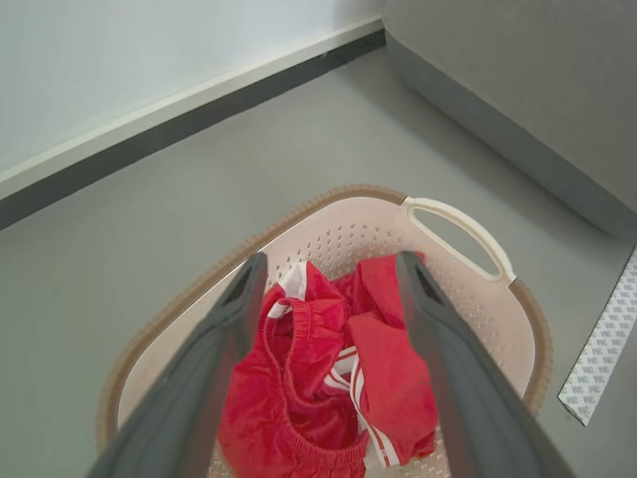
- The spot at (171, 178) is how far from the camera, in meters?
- 0.452 m
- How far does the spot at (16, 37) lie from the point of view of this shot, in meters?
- 0.300 m
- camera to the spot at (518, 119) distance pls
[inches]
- 16.1 in
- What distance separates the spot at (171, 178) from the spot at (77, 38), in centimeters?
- 17.8 cm
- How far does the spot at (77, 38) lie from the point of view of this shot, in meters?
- 0.336 m
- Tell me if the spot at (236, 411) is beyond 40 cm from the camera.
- no
